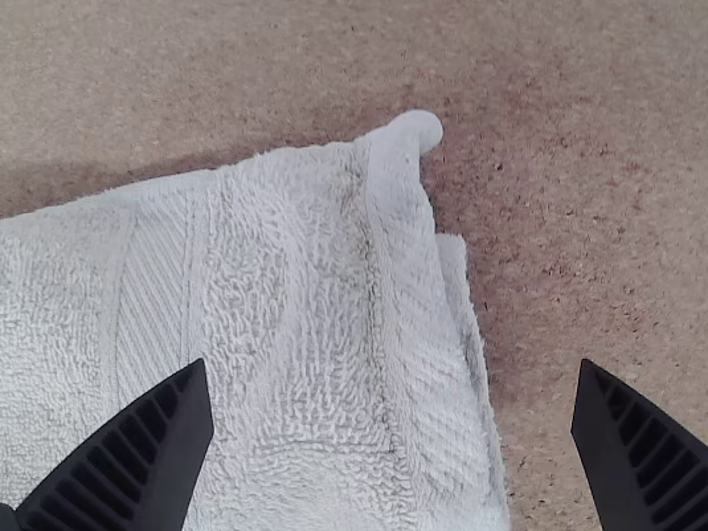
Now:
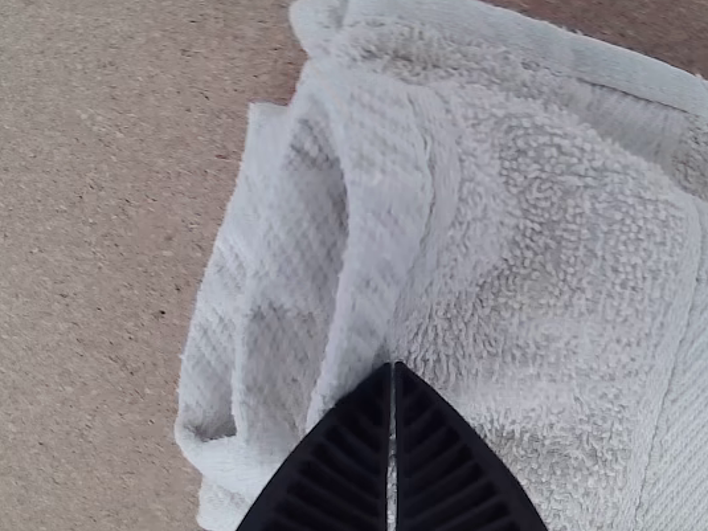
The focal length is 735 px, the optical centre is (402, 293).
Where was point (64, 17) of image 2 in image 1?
out of view
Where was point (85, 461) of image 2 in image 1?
out of view
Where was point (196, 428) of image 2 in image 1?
out of view
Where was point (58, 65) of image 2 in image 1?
out of view
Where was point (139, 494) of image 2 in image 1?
out of view
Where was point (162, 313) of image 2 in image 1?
out of view
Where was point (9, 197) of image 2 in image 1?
out of view
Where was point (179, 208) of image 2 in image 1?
out of view
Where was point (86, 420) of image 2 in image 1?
out of view
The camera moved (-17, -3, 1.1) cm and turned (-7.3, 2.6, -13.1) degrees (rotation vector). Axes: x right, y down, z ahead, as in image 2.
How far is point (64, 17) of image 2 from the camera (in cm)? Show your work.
In image 1: out of view, so can't triangulate
Estimated depth: about 15.8 cm
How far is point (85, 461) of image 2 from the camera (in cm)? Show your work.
In image 1: out of view, so can't triangulate
Estimated depth: about 16.0 cm
